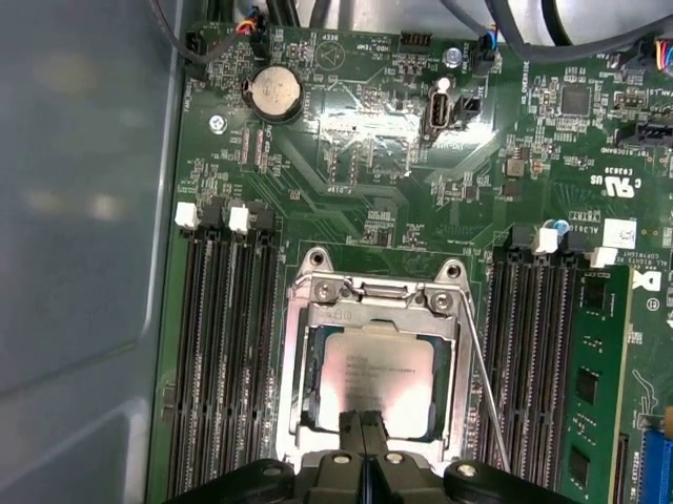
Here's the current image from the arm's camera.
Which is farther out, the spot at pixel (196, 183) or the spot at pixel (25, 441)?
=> The spot at pixel (196, 183).
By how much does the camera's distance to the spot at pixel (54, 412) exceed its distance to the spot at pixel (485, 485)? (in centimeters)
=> Approximately 2.4 cm.
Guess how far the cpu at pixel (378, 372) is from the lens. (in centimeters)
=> Approximately 16.3 cm.
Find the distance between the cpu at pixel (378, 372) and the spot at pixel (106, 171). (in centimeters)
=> Approximately 11.9 cm.
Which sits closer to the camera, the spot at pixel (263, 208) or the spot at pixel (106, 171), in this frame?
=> The spot at pixel (106, 171).
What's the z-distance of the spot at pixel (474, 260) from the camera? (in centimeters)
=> Approximately 17.0 cm.
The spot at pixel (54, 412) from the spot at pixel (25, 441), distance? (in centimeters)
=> Approximately 1.1 cm.
